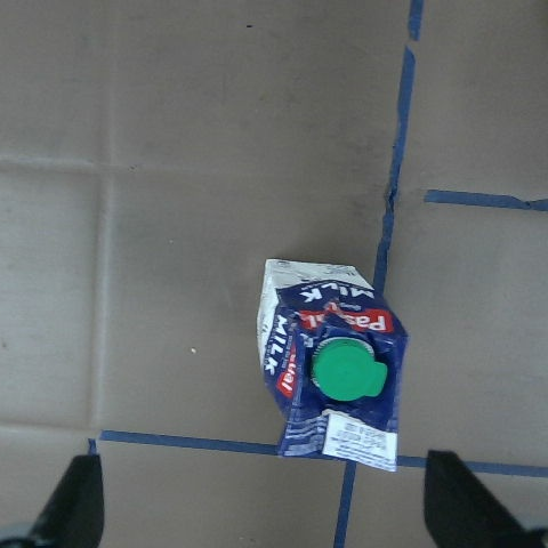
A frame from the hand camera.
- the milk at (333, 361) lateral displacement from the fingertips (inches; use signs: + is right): +1.8
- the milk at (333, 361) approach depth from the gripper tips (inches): 4.4
